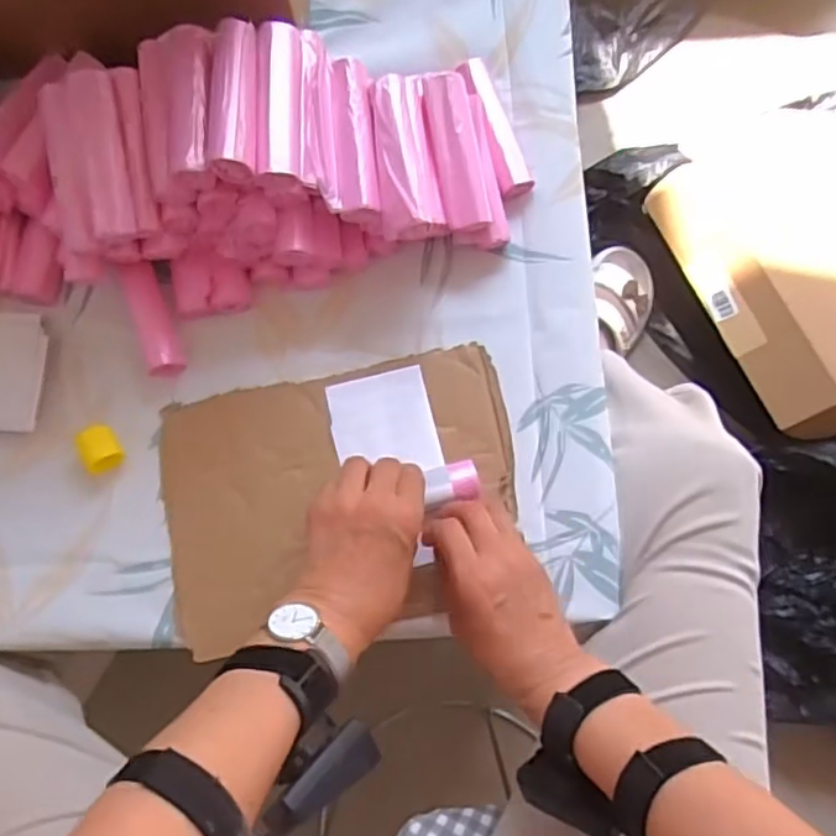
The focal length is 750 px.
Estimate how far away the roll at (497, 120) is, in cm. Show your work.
Edges: (466, 62), (521, 195)
Actual size ≈ 12.0 cm
Size in the image = √((521 - 466)² + (195 - 62)²) = 144 px
Depth = focal length · actual size / size in the image = 750 · 12.0 / 144 = 62.5 cm
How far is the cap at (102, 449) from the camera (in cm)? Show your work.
Edges: (87, 426), (109, 471)
Actual size ≈ 3.9 cm
Size in the image = √((109 - 87)² + (471 - 426)²) = 50 px
Depth = focal length · actual size / size in the image = 750 · 3.9 / 50 = 58.5 cm
